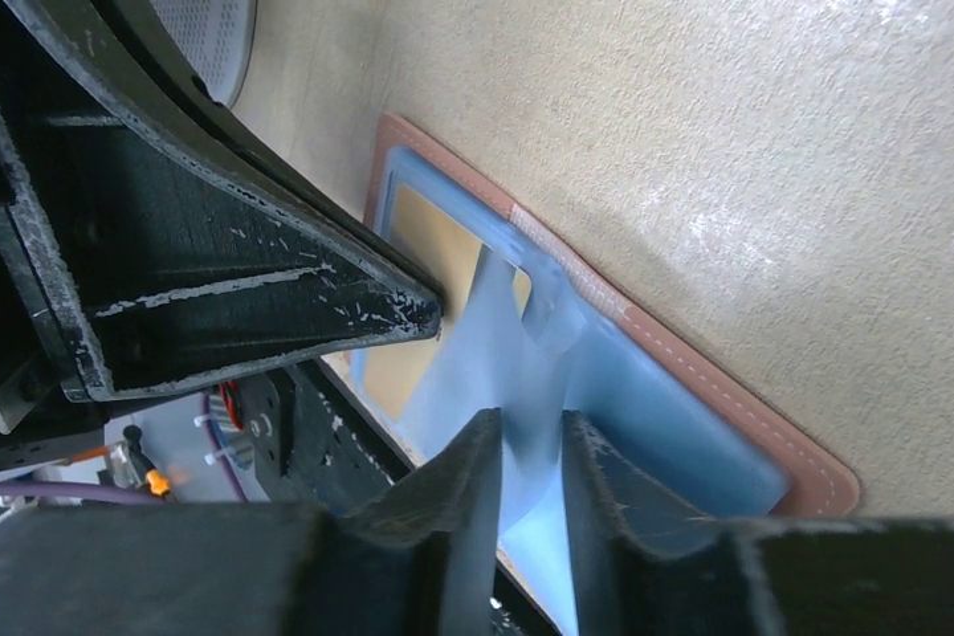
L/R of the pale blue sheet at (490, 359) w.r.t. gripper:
Left.
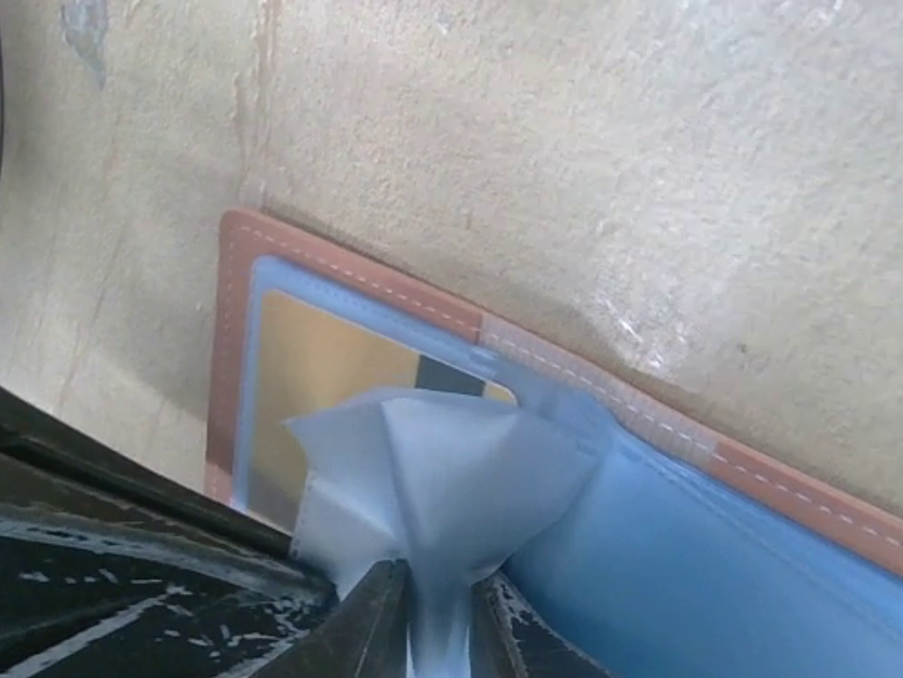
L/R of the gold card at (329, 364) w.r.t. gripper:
Left.
